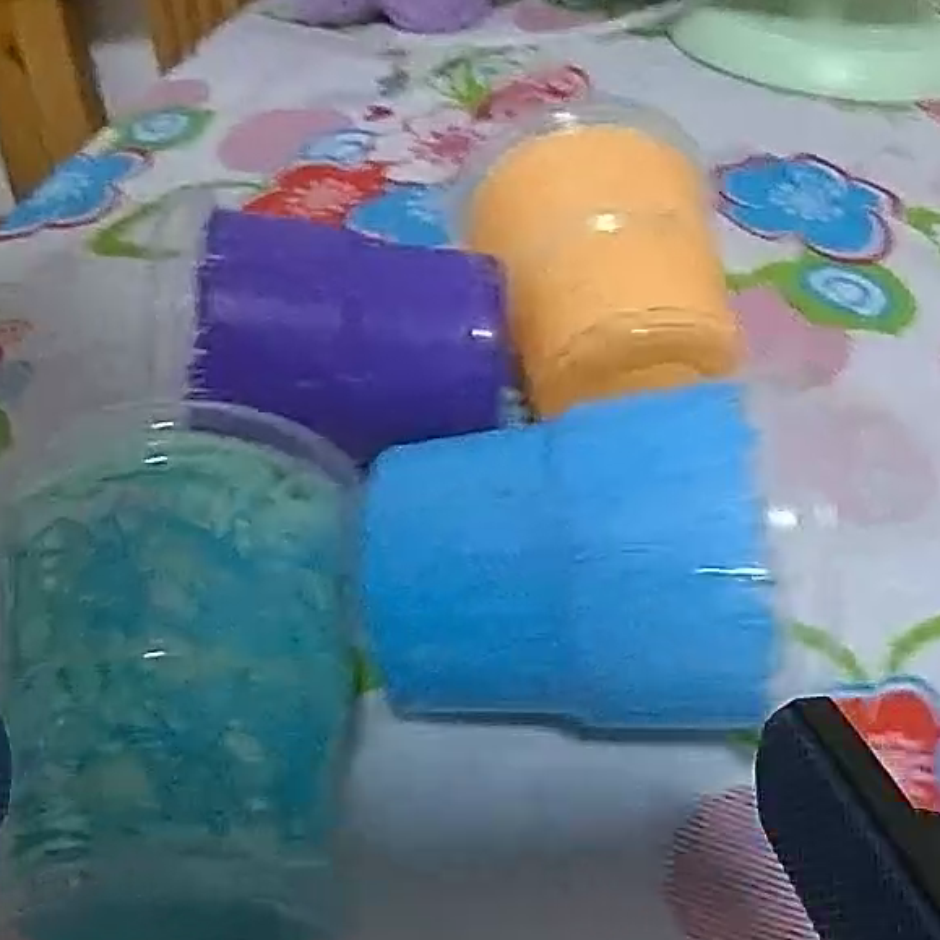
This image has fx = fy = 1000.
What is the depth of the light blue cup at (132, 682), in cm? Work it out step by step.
True span ≈ 5.9 cm
Edge pixels: (0, 680), (354, 686)
Span in pixels = sqrt((354 - 0)^2 + (686 - 680)^2) = 354 px
Depth = focal length * true span / span in pixels = 1000 * 5.9 / 354 = 16.7 cm
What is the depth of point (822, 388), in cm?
26.6
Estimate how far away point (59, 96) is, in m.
0.694
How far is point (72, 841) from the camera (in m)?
0.130
